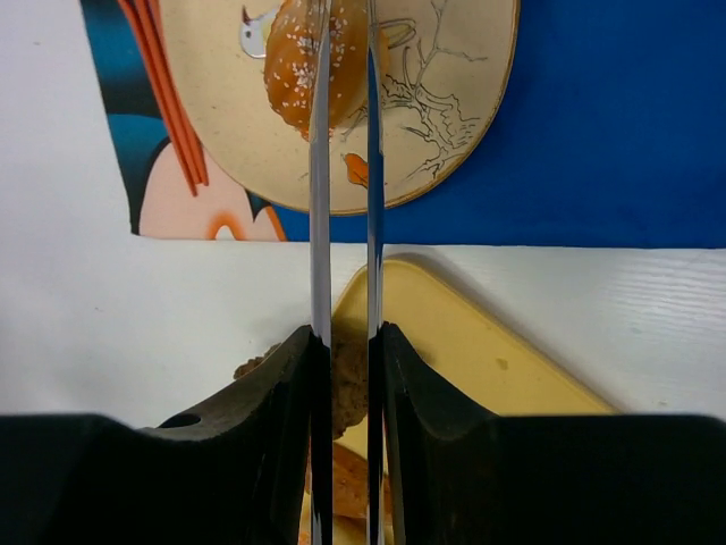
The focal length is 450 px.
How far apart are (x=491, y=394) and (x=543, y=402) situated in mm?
30

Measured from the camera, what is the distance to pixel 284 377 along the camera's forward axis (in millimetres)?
96

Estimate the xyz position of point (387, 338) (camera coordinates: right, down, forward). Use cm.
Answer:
(0.6, 1.7, 12.4)

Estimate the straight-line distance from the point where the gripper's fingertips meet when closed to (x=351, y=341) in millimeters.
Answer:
140

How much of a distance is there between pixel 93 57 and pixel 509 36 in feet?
0.945

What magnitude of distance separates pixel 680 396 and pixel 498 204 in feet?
0.451

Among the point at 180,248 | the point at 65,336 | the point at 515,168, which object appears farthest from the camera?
the point at 65,336

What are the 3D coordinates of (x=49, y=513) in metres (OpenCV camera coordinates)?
(-0.021, 0.016, 0.030)

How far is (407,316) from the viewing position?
10.99 inches

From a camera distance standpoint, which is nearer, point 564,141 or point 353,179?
point 564,141

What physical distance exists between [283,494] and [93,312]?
41.8cm

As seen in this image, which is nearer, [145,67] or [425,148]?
[425,148]

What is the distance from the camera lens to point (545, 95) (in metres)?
0.207

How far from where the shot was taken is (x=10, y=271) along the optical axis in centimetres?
46.4

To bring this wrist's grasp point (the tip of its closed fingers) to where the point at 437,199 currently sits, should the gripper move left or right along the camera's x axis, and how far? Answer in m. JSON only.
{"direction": "right", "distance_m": 0.044}

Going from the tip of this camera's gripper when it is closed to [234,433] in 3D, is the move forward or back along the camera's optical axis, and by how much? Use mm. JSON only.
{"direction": "back", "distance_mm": 87}

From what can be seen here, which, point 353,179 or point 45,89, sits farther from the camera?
point 45,89

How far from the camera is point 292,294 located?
31.4cm

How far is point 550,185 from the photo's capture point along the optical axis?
0.720 ft

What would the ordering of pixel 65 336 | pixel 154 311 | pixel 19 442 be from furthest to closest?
pixel 65 336 → pixel 154 311 → pixel 19 442

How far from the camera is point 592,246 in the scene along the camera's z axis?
0.734 feet

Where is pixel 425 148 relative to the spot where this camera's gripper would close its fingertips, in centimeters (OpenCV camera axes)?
(3.6, -8.3, 7.6)

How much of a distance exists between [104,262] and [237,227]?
16.4 centimetres

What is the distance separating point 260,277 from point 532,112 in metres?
0.205

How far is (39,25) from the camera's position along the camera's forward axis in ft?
1.075

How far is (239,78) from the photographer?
0.858 feet

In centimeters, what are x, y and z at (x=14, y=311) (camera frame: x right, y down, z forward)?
(-38.7, 3.9, 48.8)
